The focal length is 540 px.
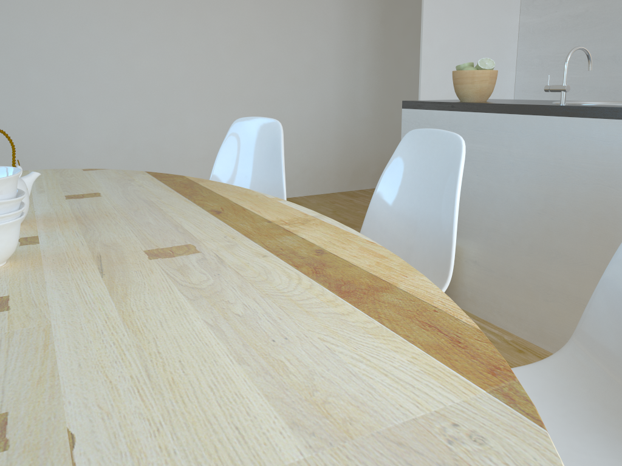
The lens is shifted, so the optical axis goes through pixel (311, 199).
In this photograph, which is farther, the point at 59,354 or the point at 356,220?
the point at 356,220

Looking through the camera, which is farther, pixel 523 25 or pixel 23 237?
pixel 523 25

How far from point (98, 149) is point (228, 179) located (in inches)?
91.8

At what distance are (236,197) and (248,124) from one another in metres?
0.86

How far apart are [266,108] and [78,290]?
412 centimetres

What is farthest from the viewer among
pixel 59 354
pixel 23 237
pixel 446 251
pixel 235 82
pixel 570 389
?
pixel 235 82

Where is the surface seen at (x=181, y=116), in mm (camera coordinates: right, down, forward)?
(-1074, -688, 4454)

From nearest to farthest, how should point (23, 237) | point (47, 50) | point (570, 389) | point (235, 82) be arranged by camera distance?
1. point (570, 389)
2. point (23, 237)
3. point (47, 50)
4. point (235, 82)

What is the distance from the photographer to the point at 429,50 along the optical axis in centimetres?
386

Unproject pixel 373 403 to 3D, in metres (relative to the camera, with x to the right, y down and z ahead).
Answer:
(0.06, 0.19, 0.51)

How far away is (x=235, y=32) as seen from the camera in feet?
14.9

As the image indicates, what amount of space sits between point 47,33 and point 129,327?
3.88 metres

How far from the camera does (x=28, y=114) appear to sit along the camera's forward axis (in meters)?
3.93

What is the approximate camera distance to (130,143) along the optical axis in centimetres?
430

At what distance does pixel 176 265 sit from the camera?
0.91m

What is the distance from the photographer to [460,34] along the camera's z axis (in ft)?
13.0

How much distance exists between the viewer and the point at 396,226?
163 centimetres

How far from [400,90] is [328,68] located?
865 millimetres

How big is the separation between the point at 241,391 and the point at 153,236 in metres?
0.61

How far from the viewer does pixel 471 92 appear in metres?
2.46

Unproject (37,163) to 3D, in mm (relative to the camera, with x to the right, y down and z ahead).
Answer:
(-2041, -266, 4011)

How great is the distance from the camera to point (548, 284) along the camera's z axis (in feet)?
6.80

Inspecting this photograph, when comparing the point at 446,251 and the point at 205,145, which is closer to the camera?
the point at 446,251
